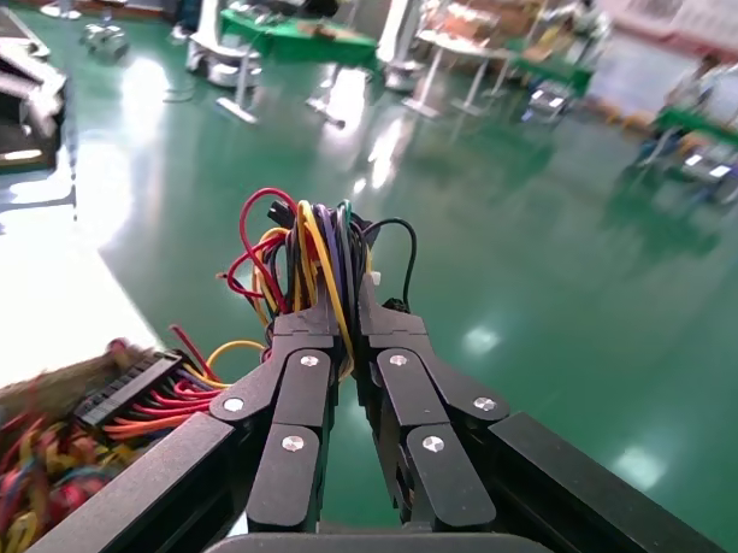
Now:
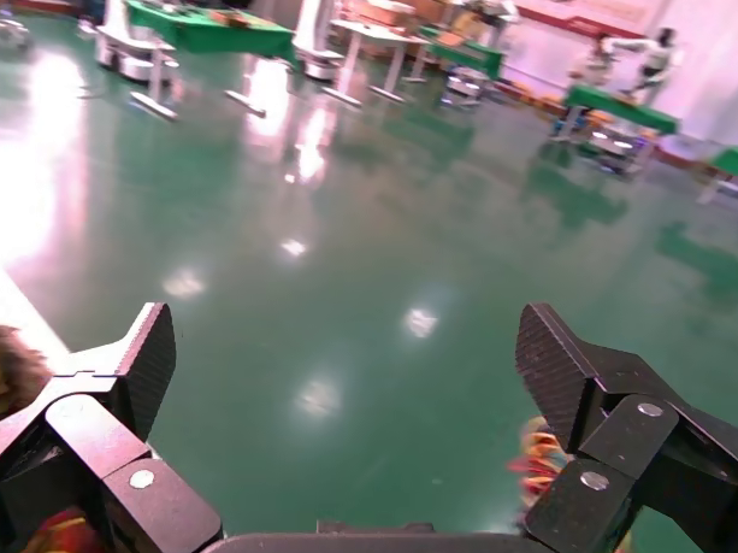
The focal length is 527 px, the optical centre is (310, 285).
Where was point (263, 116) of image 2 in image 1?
[341, 125]
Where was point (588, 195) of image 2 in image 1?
[674, 224]
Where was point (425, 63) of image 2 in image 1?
[506, 78]
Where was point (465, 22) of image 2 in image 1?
[552, 36]
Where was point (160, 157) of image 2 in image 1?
[240, 162]
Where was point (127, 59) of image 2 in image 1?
[215, 66]
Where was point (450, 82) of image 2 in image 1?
[531, 98]
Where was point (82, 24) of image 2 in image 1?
[174, 30]
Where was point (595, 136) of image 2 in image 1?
[687, 161]
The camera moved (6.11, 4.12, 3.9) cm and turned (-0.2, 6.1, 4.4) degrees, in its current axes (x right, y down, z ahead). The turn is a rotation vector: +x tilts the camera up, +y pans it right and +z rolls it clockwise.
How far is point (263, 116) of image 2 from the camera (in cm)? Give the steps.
In image 1: (341, 125)
Lens distortion: small
Without the rotation = (341, 125) rotated by (0.2, -6.1, -4.4) degrees = (272, 123)
Parallax in x = 272 − 263 = 9 px, too small to triangulate
Depth ≈ 363.2 cm
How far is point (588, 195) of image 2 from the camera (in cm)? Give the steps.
In image 1: (674, 224)
Lens distortion: small
Without the rotation = (674, 224) rotated by (0.2, -6.1, -4.4) degrees = (591, 202)
Parallax in y = 202 − 195 = 7 px, too small to triangulate
Depth ≈ 347.5 cm
